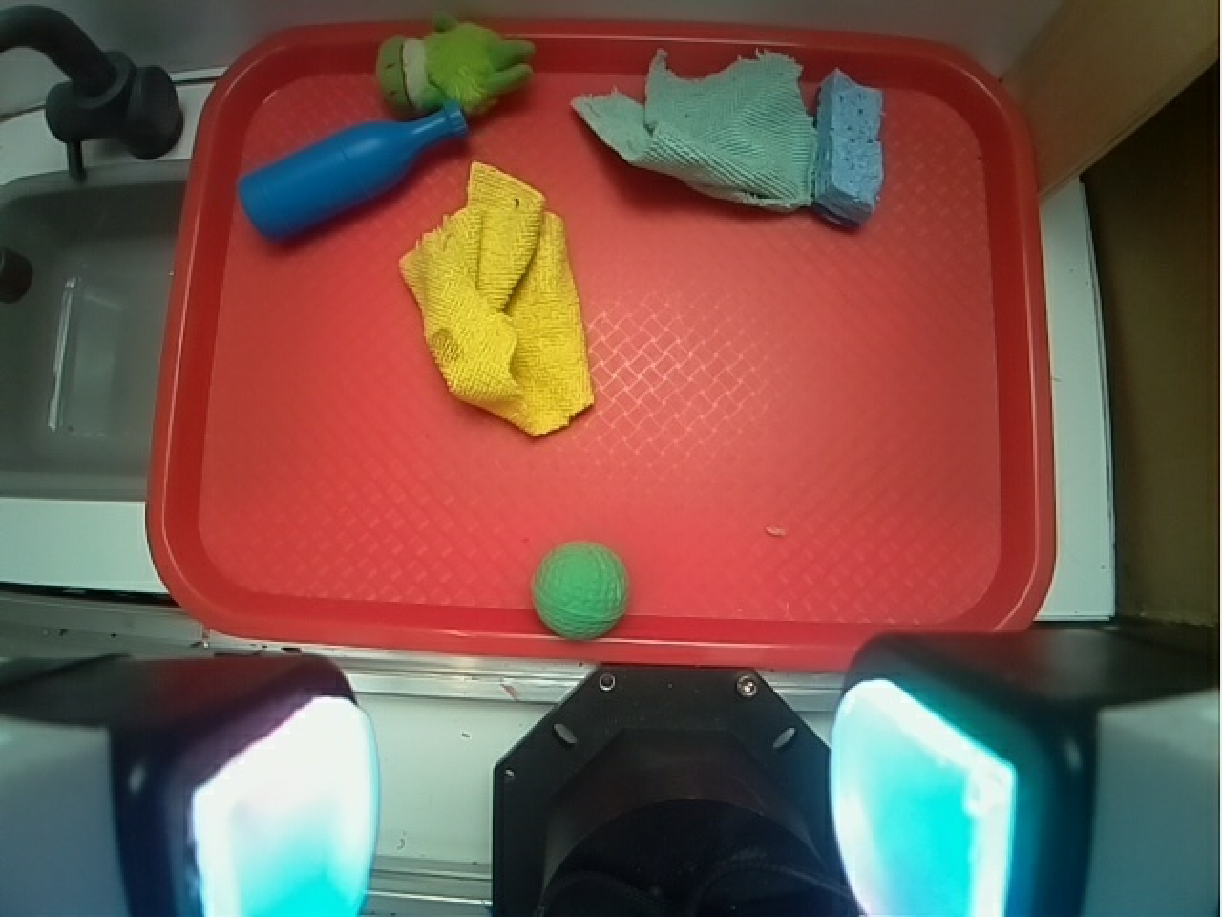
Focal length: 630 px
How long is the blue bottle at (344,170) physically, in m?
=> 0.113 m
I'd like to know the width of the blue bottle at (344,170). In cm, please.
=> 3.5 cm
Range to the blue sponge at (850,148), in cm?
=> 28.1 cm
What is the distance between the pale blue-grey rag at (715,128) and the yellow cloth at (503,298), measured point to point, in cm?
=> 12.6 cm
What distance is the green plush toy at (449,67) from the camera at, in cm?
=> 28.7 cm
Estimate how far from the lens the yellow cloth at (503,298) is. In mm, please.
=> 278 mm
